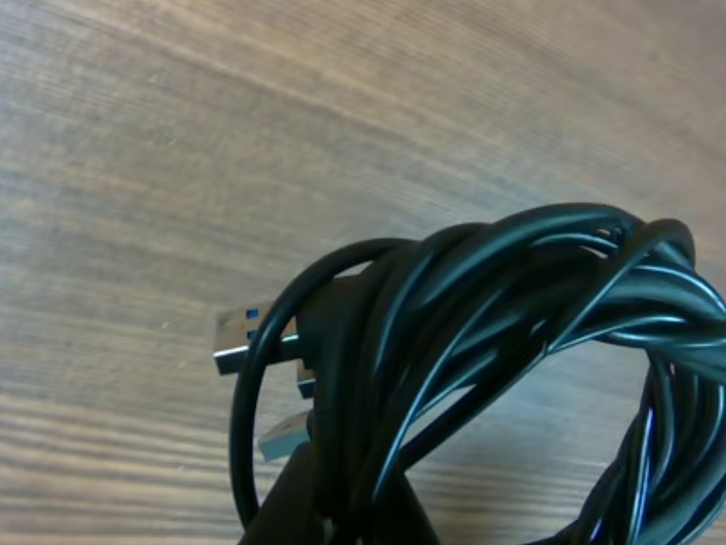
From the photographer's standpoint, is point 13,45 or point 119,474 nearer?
point 13,45

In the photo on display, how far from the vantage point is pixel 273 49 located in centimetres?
20.1

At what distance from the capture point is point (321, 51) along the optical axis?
20.9 centimetres

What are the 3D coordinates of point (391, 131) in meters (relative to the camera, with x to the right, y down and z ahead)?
(0.011, -0.054, 0.225)

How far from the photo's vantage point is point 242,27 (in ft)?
0.643

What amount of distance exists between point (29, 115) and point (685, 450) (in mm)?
191

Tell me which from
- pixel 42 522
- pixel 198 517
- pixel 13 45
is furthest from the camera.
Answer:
pixel 198 517

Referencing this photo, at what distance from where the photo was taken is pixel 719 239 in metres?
0.319

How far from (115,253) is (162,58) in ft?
0.215

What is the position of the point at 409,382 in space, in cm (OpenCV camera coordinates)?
(0.6, 1.4, 7.6)

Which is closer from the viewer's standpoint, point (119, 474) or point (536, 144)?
point (119, 474)

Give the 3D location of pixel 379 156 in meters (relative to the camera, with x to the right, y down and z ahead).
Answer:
(0.006, -0.045, 0.225)

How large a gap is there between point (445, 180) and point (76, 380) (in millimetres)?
156

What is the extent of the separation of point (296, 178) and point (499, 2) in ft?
0.372

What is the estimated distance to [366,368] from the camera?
0.077m

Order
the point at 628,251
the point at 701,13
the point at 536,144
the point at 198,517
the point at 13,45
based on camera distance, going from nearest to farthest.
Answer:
the point at 628,251 < the point at 13,45 < the point at 198,517 < the point at 536,144 < the point at 701,13

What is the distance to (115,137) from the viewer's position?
18.4cm

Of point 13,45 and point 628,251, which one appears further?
point 13,45

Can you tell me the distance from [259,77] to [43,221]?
8.5cm

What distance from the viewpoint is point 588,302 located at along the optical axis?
8.6 cm

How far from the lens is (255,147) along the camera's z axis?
0.667 feet

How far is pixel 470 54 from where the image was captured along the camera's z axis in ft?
0.772

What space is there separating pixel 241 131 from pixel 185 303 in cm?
6.3
